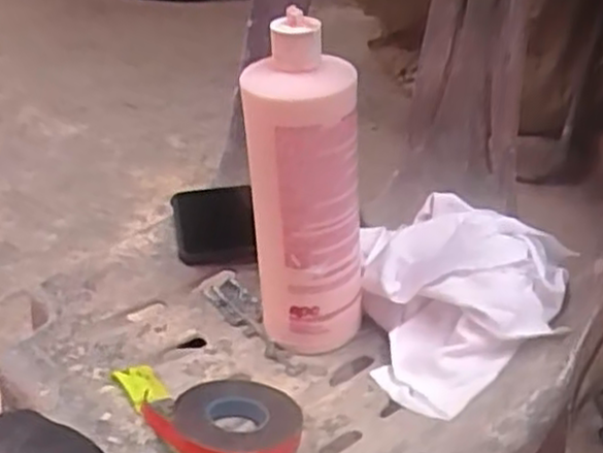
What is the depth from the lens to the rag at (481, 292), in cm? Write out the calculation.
Edges: (450, 192), (450, 419)
Real size parallel to the image plane ≈ 17.2 cm
Apparent size = 419 − 192 = 227 px
Focal length ≈ 770 px
Distance = focal length × real size / apparent size = 770 × 17.2 / 227 = 58.3 cm
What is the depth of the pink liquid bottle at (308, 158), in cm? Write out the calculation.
Edges: (297, 6), (303, 353)
Real size parallel to the image plane ≈ 24.3 cm
Apparent size = √((303 − 297)² + (353 − 6)²) = 347 px
Distance = focal length × real size / apparent size = 770 × 24.3 / 347 = 53.9 cm
